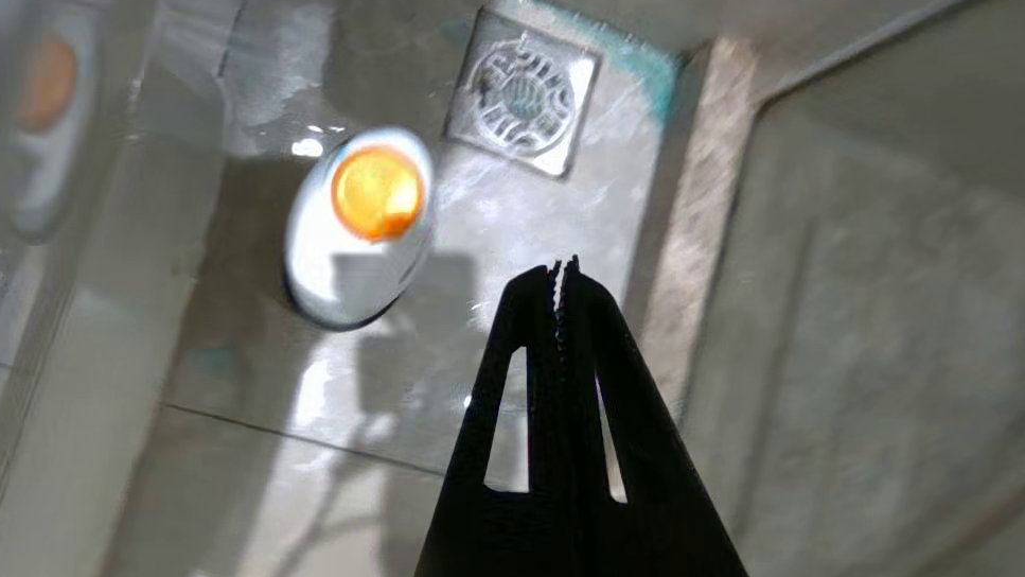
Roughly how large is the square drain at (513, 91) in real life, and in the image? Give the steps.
Actual size ≈ 10.1 cm
Edges: (462, 72), (583, 117)
Apparent size = sqrt((583 - 462)^2 + (117 - 72)^2) = 129 px
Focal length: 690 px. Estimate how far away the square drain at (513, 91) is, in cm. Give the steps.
Distance from the camera = focal length * actual size / apparent size = 690 * 10.1 / 129 = 54.0 cm
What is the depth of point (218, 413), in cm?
47.2
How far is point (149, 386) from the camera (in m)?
0.460
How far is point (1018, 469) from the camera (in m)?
0.565
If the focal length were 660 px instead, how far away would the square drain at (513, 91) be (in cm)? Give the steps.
Distance from the camera = focal length * actual size / apparent size = 660 * 10.1 / 129 = 51.7 cm
